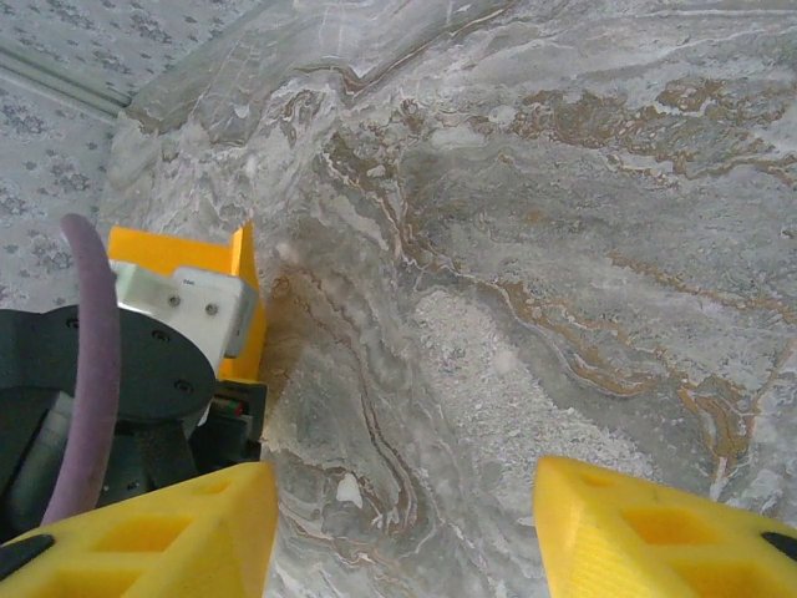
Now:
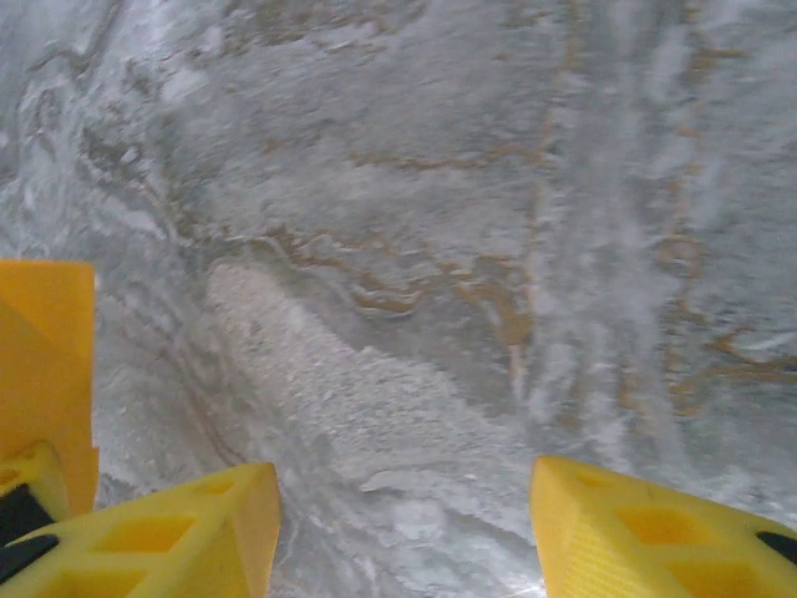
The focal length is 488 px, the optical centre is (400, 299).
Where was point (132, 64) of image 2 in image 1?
[409, 103]
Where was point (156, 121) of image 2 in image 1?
[416, 155]
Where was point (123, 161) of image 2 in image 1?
[368, 174]
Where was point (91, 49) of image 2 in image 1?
[370, 77]
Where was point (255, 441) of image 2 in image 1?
[418, 446]
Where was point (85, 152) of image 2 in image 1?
[328, 152]
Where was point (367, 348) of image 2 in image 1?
[571, 409]
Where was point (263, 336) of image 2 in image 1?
[462, 364]
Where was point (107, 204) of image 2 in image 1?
[335, 201]
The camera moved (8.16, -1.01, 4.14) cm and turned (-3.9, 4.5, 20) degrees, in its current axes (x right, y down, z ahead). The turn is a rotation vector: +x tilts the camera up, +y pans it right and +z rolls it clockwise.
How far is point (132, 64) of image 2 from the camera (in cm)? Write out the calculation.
Match in image 1: (409, 103)
Lens distortion: small
Without the rotation = (409, 103) rotated by (3.9, -4.5, -20) degrees = (295, 78)
Disparity in x = 295 - 132 = 163 px
Pixels from centre = 295 - 400 = -105 px
Depth = (focal length * move right - pixels from centre * move ahead) / disparity = (488 * 8.16 - (-105) * 4.14) / 163 = (3982.08 - (-434.7)) / 163 = 4416.78 / 163 = 27.1 cm
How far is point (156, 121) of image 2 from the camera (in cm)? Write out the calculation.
Match in image 1: (416, 155)
Lens distortion: small
Without the rotation = (416, 155) rotated by (3.9, -4.5, -20) degrees = (321, 128)
Disparity in x = 321 - 156 = 165 px
Pixels from centre = 321 - 400 = -79 px
Depth = (focal length * move right - pixels from centre * move ahead) / disparity = (488 * 8.16 - (-79) * 4.14) / 165 = (3982.08 - (-327.06)) / 165 = 4309.14 / 165 = 26.1 cm
